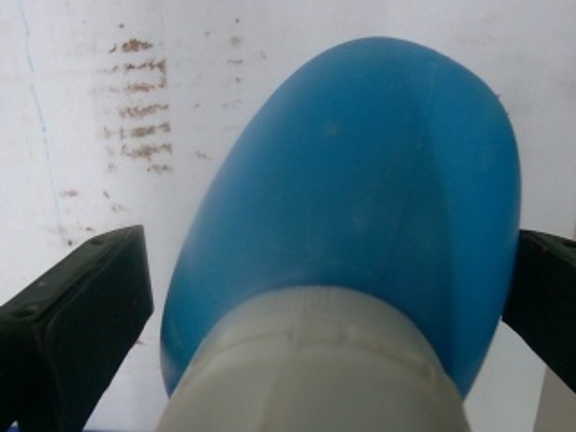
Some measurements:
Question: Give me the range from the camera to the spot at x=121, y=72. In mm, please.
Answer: 210 millimetres or so.

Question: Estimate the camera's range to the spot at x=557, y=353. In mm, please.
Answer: It's about 81 millimetres away.

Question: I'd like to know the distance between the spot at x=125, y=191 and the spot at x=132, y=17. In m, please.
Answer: Somewhere around 0.094 metres.

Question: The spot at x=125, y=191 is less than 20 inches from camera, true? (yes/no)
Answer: yes

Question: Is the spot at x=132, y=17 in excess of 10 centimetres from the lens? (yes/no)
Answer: yes

